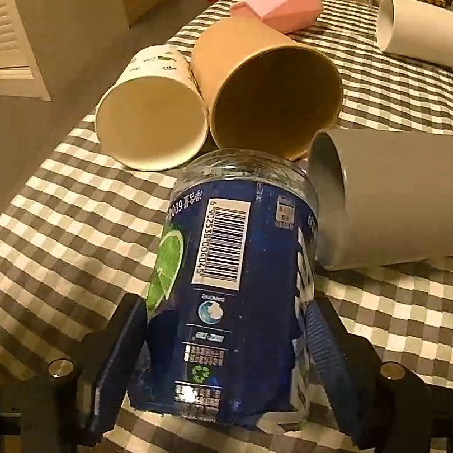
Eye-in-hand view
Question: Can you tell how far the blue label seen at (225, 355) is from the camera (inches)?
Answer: 3.8 in

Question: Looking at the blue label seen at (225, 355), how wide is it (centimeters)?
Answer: 5.4 cm

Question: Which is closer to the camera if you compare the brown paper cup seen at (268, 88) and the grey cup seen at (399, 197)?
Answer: The grey cup

